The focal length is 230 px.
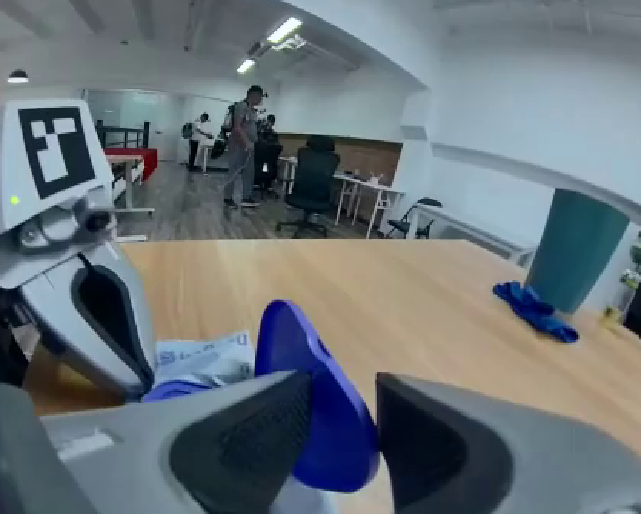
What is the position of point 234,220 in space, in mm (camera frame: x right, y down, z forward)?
(-1039, -431, 2712)

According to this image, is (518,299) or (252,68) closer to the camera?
(518,299)

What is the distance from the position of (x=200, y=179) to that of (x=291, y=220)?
2875 mm

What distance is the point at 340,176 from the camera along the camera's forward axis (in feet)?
10.151

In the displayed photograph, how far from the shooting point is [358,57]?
3259 mm

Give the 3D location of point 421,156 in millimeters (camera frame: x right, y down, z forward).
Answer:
(1252, -1274, 2588)

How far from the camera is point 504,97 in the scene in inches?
65.99

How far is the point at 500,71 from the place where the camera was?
5.338 feet

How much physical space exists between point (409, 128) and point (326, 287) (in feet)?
9.682

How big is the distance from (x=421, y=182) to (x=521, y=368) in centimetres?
286.6

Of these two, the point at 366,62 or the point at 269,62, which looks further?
the point at 269,62

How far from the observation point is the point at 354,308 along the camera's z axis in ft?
0.988

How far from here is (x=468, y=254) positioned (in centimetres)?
69.5

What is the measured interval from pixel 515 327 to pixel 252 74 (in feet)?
22.632

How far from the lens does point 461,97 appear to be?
205.9 cm

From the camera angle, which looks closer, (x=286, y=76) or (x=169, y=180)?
(x=169, y=180)

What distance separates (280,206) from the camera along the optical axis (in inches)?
147.82

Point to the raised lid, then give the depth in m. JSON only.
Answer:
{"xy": [318, 399], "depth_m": 0.096}
